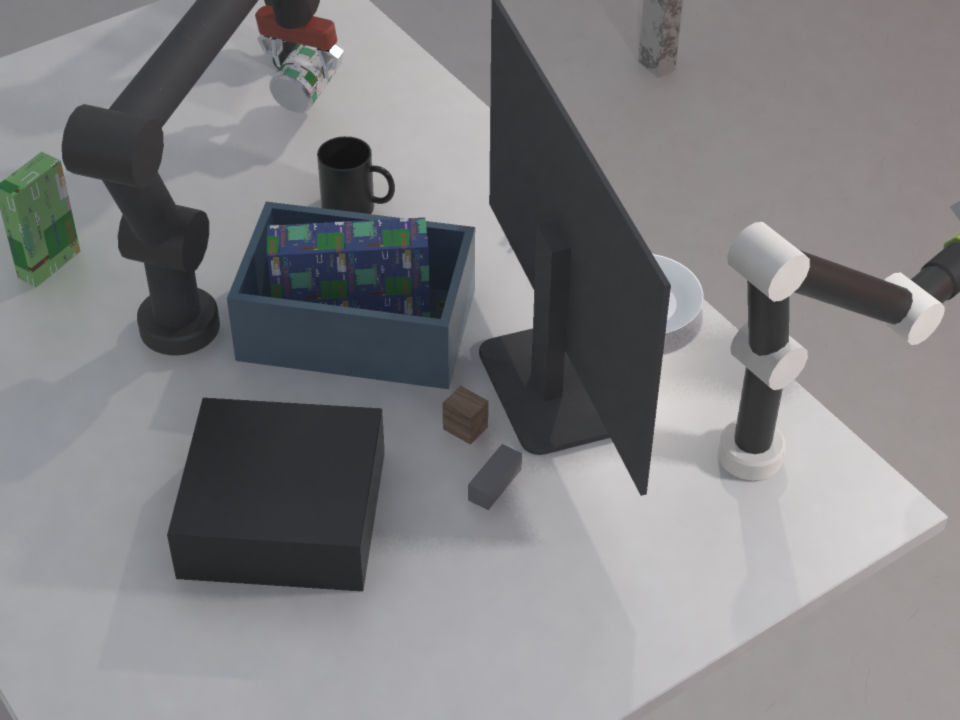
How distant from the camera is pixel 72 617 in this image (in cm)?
208.2

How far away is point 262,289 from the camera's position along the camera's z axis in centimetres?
243.0

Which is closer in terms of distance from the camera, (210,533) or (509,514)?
(210,533)

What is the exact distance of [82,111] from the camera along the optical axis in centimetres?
207.1

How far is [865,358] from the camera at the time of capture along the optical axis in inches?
139.90

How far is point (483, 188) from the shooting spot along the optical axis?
2.64 meters

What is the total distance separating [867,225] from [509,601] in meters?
2.01

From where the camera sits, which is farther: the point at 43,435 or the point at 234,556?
the point at 43,435

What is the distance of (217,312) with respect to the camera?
2.40m

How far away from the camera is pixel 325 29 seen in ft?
8.45

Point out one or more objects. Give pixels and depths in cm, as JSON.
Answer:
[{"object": "can", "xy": [299, 80], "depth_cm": 262.6}, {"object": "mug", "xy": [349, 176], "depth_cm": 251.5}]

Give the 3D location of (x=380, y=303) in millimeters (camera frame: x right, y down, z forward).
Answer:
(-138, -78, 2389)

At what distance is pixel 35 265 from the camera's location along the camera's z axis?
2459 mm

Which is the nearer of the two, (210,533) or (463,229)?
(210,533)

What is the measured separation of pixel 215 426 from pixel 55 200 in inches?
19.01

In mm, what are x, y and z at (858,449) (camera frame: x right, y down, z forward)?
(499, 118, 2275)

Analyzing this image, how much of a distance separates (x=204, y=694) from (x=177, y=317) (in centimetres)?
58.0

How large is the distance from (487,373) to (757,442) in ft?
1.28
